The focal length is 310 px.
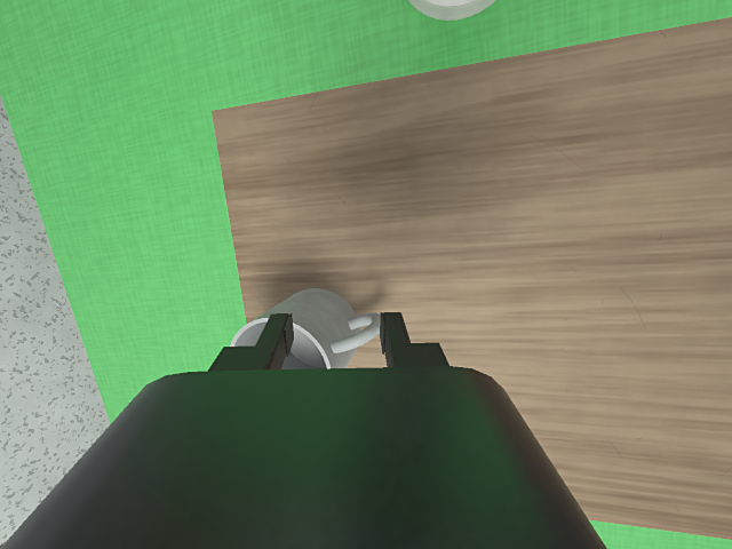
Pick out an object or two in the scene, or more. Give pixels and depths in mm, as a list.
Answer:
- mug [320, 326]: 234 mm

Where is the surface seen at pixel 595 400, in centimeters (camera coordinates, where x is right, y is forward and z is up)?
(19.3, 26.3, -10.6)

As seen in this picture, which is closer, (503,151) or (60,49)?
(503,151)

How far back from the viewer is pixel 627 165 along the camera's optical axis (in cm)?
22.2

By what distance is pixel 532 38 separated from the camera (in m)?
0.219

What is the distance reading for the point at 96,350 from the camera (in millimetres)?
386

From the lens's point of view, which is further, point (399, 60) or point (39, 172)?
point (39, 172)

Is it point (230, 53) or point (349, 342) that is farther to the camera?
point (230, 53)

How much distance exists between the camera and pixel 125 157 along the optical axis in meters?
0.316

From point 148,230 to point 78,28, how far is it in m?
0.196

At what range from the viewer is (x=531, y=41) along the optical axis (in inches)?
8.65

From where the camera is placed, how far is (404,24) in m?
0.235

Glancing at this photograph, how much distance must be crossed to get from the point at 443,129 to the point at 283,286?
0.653ft

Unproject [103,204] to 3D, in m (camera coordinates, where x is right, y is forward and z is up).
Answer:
(-0.282, 0.335, 0.075)

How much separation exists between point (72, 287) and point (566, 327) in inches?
20.76

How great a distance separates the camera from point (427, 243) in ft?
0.873

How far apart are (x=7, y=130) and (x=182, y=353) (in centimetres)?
46.6

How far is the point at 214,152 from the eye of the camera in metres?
0.293
